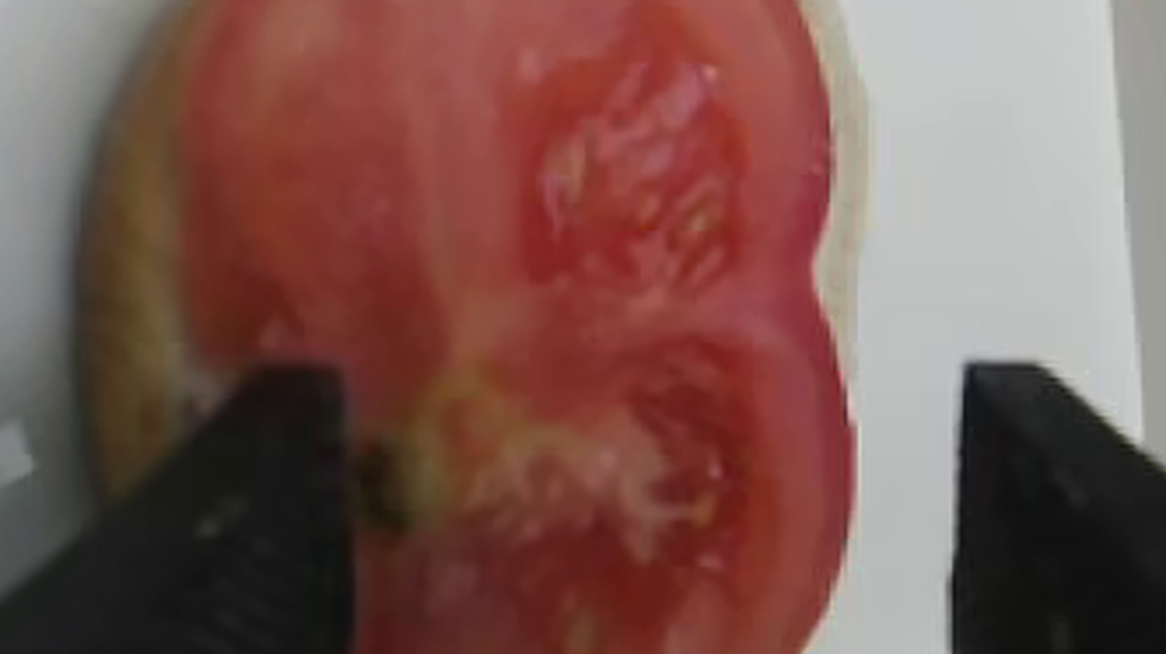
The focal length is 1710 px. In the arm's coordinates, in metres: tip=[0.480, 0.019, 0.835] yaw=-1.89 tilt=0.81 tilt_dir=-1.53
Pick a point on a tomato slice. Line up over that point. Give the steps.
Tomato slice: at (519, 333)
Going straight down, the gripper lands at: (458, 420)
Error right in the picture ≈ 0.005 m
Error up in the picture ≈ 0.006 m
Picture right, in the arm's axes = (cos(yaw), sin(yaw)) = (cos(-1.89), sin(-1.89)) = (-0.314, -0.949)
Picture up, in the arm's axes = (-sin(yaw), cos(yaw)) = (0.949, -0.314)
Move = error right · picture right + error up · picture up = 0.005 · (-0.314, -0.949) + 0.006 · (0.949, -0.314) = (0.004, -0.007) m
Goal = tip + move = (0.480, 0.019) + (0.004, -0.007) = (0.484, 0.012) m
Length of the move = √(0.004² + (-0.007)²) = 0.008 m
Lined up already (within 0.02 m)? 0.008 < 0.02, so yes
